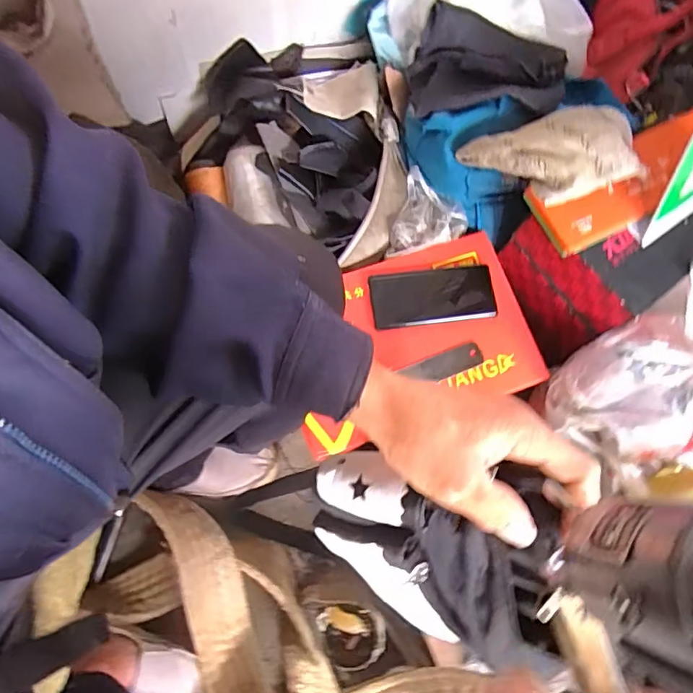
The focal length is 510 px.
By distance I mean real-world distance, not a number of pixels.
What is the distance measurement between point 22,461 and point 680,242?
2.120ft

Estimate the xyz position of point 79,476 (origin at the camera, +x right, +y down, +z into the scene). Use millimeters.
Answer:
(-127, 62, 244)

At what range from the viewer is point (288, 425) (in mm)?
433

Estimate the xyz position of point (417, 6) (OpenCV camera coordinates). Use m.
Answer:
(0.095, -0.455, 0.686)

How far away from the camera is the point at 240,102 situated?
2.133ft

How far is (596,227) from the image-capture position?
1.803 feet

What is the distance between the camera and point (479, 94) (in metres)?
0.605

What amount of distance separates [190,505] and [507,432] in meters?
0.454

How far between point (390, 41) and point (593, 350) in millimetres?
477

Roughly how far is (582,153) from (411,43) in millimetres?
266

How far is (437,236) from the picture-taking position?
2.176 ft

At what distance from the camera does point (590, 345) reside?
0.614 metres

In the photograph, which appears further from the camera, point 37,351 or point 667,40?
point 667,40

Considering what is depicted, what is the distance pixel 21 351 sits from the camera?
0.693 feet

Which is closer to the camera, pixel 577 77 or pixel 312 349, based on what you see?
pixel 312 349

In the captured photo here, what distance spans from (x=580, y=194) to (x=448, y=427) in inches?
14.38

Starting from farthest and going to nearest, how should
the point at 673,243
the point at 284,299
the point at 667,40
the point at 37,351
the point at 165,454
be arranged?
the point at 667,40 > the point at 673,243 > the point at 165,454 > the point at 284,299 > the point at 37,351

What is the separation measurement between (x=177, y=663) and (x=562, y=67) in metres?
0.858

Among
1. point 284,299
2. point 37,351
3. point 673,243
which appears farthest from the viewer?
point 673,243

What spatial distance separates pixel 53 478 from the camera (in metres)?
0.231

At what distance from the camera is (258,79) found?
0.680 meters

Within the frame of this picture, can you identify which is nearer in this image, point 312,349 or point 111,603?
point 312,349

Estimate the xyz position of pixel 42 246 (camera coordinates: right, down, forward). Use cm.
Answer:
(-15.4, -5.1, 25.9)
